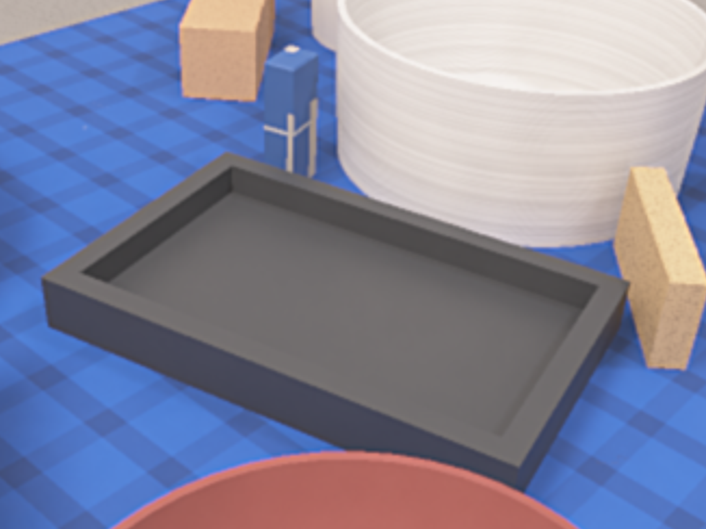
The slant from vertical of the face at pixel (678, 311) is 0 degrees.
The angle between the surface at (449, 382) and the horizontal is 0 degrees.
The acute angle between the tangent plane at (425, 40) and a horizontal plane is 88 degrees.
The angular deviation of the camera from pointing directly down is 56 degrees.
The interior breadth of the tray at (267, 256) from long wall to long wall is 3 in.
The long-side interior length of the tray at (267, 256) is 6 in.
